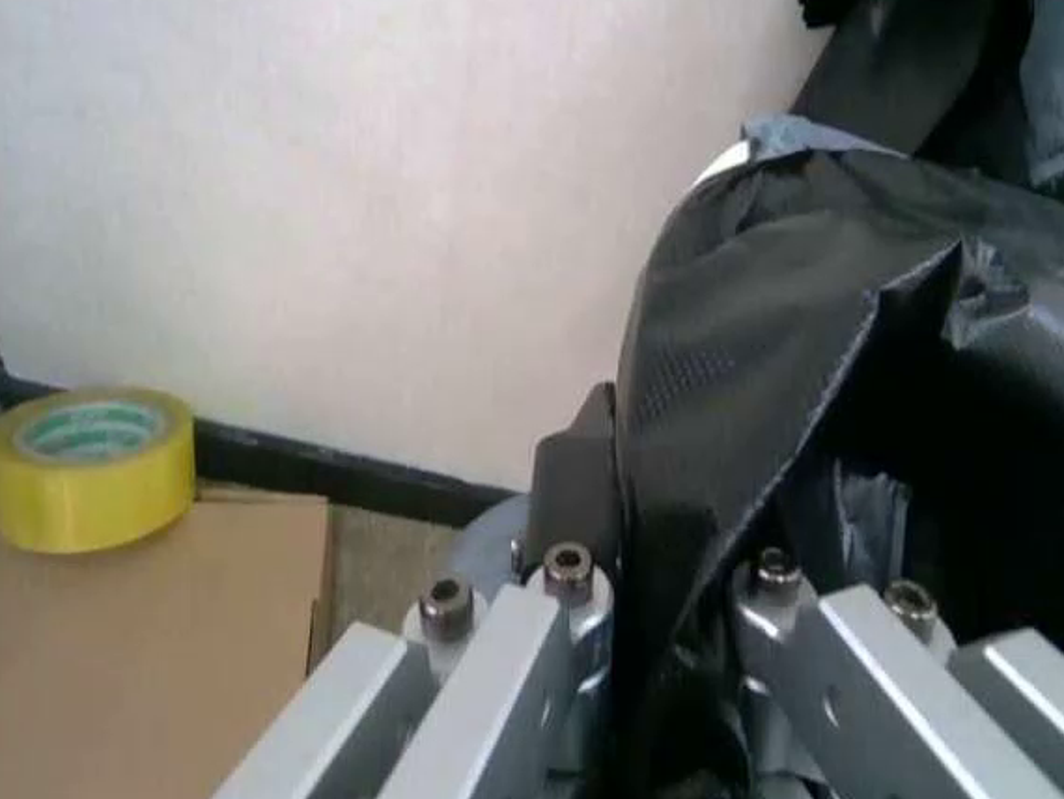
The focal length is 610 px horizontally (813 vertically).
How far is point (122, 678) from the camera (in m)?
0.380
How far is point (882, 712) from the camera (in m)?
0.069
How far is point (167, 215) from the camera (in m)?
0.391
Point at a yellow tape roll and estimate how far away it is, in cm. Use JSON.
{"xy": [90, 465], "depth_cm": 38.8}
